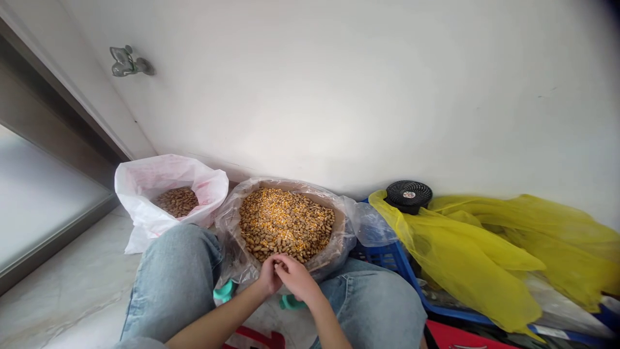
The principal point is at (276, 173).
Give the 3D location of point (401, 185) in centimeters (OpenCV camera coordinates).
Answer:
(50.7, 6.7, 62.1)

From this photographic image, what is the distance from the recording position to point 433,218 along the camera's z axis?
1.841ft

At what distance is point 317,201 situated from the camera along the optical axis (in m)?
0.774

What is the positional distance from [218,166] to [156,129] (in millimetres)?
322

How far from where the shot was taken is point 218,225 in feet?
1.672

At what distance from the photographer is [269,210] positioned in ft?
2.165

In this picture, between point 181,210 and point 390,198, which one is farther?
point 181,210

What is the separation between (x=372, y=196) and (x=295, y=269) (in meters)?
0.466

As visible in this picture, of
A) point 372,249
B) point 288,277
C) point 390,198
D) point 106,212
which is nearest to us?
point 288,277

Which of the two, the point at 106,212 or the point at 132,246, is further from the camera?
the point at 106,212

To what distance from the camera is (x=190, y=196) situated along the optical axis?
811 mm

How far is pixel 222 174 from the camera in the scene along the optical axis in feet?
2.228

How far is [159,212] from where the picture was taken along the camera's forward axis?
41.7cm

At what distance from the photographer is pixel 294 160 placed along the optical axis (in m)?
0.648

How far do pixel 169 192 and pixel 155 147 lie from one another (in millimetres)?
315

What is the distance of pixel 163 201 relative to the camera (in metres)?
0.777

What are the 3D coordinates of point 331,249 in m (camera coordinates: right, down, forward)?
(0.194, 0.357, 0.540)

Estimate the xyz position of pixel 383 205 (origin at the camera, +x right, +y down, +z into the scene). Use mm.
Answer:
(400, 163, 573)

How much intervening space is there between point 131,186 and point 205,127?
0.373m

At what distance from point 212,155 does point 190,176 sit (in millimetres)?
165

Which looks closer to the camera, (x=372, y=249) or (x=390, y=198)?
(x=372, y=249)

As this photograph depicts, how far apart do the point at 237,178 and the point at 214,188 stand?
208 mm

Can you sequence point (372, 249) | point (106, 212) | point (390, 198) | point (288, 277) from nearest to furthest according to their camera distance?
point (288, 277) → point (372, 249) → point (390, 198) → point (106, 212)
